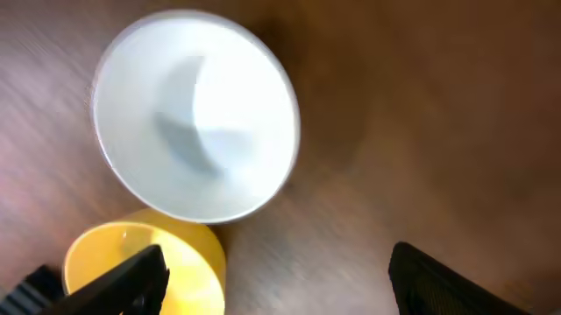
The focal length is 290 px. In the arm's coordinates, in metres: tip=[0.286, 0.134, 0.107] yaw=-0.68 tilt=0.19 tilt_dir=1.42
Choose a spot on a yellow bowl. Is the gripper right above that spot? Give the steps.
Yellow bowl: at (190, 273)
Spot straight below the gripper: (296, 158)
Gap right in the image ≈ -0.089 m
Gap up in the image ≈ -0.108 m
Image right, in the arm's axes = (cos(yaw), sin(yaw)) = (cos(-0.68), sin(-0.68)) = (0.778, -0.629)
Image up, in the arm's axes = (-sin(yaw), cos(yaw)) = (0.629, 0.778)
Move = gap right * image right + gap up * image up = -0.089 * (0.778, -0.629) + (-0.108) * (0.629, 0.778) = (-0.137, -0.028) m
Goal = tip + move = (0.286, 0.134) + (-0.137, -0.028) = (0.149, 0.106) m
Length of the move = sqrt((-0.137)^2 + (-0.028)^2) = 0.140 m
Lined up (within 0.02 m)? 0.140 >= 0.02, so no
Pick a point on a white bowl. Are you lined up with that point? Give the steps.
White bowl: at (197, 114)
Spot straight below the gripper: (296, 158)
Gap right in the image ≈ -0.071 m
Gap up in the image ≈ 0.031 m
Image right, in the arm's axes = (cos(yaw), sin(yaw)) = (cos(-0.68), sin(-0.68)) = (0.778, -0.629)
Image up, in the arm's axes = (-sin(yaw), cos(yaw)) = (0.629, 0.778)
Move = gap right * image right + gap up * image up = -0.071 * (0.778, -0.629) + 0.031 * (0.629, 0.778) = (-0.036, 0.069) m
Goal = tip + move = (0.286, 0.134) + (-0.036, 0.069) = (0.250, 0.203) m
Length of the move = sqrt((-0.036)^2 + 0.069^2) = 0.078 m
Lined up (within 0.02 m)? 0.078 >= 0.02, so no
